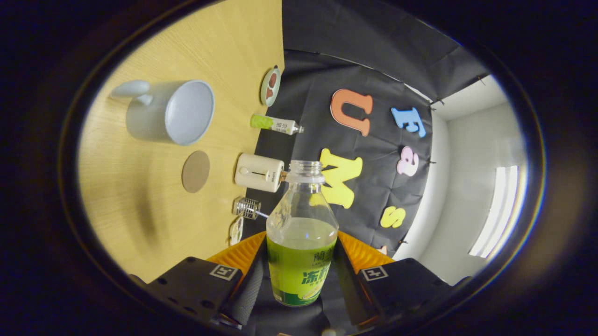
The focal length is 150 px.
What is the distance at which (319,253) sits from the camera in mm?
98

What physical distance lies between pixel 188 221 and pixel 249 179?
0.271m

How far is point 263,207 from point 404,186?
1.012m

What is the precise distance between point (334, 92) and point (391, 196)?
2.961 ft

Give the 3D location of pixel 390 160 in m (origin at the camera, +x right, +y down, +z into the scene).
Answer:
(0.603, -0.085, 0.911)

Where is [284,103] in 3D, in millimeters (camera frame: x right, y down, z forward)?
(-104, -423, 746)

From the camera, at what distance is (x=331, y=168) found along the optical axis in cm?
85.2

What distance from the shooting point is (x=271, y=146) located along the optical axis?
0.774m

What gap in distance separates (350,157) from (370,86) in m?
0.607

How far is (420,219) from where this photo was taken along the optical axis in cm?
105.1

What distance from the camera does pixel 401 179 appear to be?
945mm

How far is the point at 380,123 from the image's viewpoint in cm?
85.8

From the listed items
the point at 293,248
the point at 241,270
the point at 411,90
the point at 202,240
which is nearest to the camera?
the point at 241,270

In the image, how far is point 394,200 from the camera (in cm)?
95.1

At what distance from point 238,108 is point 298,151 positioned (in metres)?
0.440

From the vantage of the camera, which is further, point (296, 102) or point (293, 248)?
point (296, 102)

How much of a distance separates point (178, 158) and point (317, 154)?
68.6 cm

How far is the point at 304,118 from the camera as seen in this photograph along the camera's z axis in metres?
0.780

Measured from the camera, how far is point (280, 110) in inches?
29.53

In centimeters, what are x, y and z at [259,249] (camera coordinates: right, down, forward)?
(-3.5, 7.3, 10.3)

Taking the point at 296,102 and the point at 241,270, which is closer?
the point at 241,270

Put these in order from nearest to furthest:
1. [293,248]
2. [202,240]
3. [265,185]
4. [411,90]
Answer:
[293,248] → [202,240] → [265,185] → [411,90]

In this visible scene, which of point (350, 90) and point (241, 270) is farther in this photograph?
point (350, 90)
